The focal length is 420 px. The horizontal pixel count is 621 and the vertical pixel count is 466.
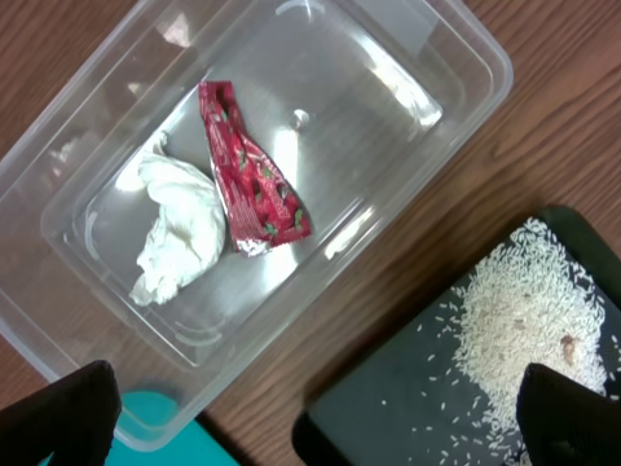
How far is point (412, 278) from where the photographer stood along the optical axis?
0.342 m

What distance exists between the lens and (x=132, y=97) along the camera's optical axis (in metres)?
0.329

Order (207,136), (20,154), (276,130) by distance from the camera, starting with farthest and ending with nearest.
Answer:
(276,130) > (207,136) > (20,154)

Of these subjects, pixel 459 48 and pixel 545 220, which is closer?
pixel 459 48

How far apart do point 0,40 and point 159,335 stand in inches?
10.86

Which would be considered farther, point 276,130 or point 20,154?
point 276,130

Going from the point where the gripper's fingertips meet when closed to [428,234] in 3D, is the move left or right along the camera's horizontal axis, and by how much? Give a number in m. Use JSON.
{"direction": "right", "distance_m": 0.095}

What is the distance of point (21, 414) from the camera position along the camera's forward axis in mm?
68

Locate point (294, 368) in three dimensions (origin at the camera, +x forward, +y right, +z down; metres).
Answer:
(0.353, -0.013, 0.114)

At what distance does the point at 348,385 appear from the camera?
35.1 cm

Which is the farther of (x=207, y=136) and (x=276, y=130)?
(x=276, y=130)

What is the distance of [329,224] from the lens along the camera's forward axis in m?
0.340

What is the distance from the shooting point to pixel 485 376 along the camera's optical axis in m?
0.344

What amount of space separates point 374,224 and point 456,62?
0.127 metres

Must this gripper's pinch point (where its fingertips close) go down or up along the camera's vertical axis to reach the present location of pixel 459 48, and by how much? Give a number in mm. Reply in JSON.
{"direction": "up", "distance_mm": 148}

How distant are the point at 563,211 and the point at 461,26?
17.0 centimetres

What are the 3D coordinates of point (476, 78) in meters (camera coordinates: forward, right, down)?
(0.262, 0.105, -0.098)

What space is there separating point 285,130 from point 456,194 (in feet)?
0.479

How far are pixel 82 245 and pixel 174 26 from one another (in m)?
0.195

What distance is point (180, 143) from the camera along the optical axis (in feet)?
1.112

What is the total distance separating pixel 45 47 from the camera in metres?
0.342

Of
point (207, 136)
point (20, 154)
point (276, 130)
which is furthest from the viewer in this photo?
point (276, 130)

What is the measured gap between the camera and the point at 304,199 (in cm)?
33.9

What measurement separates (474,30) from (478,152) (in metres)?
0.120

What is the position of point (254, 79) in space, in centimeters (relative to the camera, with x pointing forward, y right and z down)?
(33.2, -4.4, -12.1)

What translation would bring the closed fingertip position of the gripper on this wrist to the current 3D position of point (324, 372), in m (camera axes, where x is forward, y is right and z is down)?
(0.258, 0.011, 0.082)

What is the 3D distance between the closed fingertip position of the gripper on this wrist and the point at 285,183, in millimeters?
235
